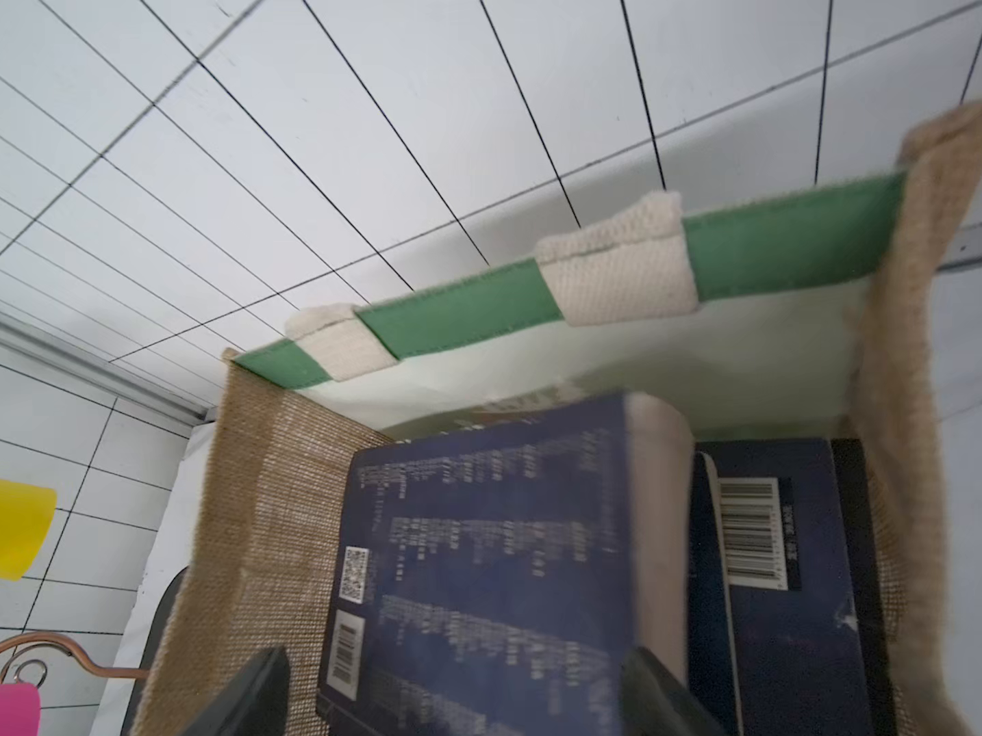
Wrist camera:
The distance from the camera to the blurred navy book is 183 mm.
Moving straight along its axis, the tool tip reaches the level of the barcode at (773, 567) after 63 mm.
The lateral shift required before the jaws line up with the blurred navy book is 13 mm to the right.
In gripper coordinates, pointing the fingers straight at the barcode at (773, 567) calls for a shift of 115 mm to the right and 34 mm down.
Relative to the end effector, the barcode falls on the right.
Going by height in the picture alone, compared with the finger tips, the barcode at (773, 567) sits higher.
